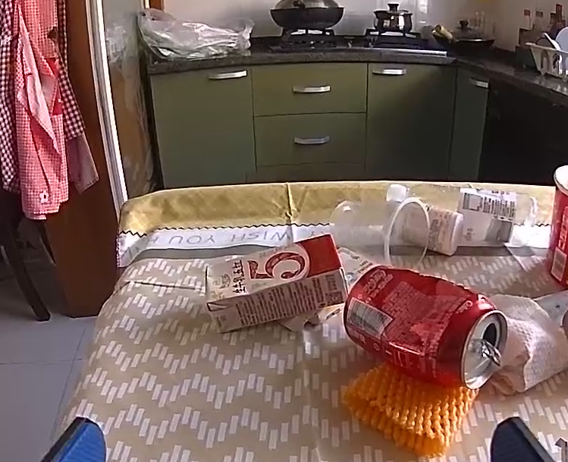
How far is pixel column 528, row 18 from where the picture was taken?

It's roughly 186.2 cm from the lens.

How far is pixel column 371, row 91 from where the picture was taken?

It's roughly 187.0 cm from the lens.

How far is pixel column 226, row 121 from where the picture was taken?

It's roughly 187.5 cm from the lens.

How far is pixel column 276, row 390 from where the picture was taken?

It's roughly 32.2 cm from the lens.

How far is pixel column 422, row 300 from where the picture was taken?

It's roughly 31.1 cm from the lens.

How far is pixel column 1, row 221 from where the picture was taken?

It's roughly 136.6 cm from the lens.

